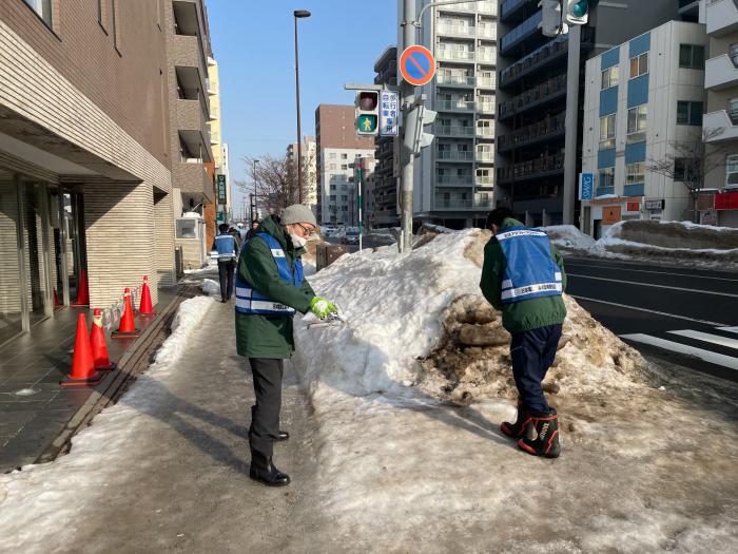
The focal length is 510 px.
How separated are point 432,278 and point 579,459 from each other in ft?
10.5

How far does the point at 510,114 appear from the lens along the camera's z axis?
50.8 meters

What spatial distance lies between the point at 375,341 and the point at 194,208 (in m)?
26.7

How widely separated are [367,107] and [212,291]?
6757 millimetres

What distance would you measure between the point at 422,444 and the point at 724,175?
114ft

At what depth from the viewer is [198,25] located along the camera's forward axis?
2605 cm

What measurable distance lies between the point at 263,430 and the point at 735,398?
4.57 meters

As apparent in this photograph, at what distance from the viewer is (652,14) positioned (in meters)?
40.3

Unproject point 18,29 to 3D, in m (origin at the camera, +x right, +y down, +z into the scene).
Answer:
(-3.19, -2.26, 4.65)

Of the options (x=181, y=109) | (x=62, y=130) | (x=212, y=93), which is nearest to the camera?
(x=62, y=130)

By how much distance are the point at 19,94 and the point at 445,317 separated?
456 cm

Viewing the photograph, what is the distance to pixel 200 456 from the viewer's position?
392cm

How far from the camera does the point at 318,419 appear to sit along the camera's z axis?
181 inches

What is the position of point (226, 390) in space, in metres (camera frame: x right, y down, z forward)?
(-1.55, 1.24, 5.54)

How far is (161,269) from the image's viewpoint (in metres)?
14.4

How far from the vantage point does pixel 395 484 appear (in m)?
3.34

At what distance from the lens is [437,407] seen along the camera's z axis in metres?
4.68

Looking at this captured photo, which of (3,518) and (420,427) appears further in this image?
(420,427)

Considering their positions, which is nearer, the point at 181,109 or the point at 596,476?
the point at 596,476

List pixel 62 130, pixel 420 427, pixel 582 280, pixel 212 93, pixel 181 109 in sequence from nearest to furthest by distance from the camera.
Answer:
pixel 420 427 < pixel 62 130 < pixel 582 280 < pixel 181 109 < pixel 212 93

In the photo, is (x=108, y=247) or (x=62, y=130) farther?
(x=108, y=247)

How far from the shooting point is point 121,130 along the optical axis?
840cm

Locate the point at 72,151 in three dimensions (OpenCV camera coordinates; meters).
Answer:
(-3.82, -1.62, 6.58)
